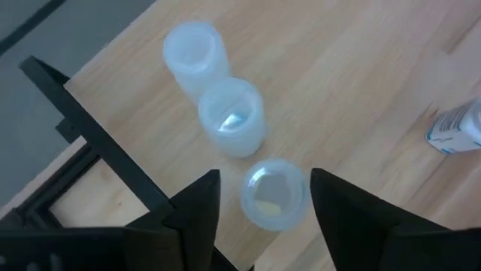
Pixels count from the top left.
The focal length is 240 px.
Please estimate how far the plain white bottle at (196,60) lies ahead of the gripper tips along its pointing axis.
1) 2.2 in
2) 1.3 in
2)

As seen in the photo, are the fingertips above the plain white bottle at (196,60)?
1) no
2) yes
1)

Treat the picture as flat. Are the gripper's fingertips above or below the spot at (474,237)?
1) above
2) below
1)

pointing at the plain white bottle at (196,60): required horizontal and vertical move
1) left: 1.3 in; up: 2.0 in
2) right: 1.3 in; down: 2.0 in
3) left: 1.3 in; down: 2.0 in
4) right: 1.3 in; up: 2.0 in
1)

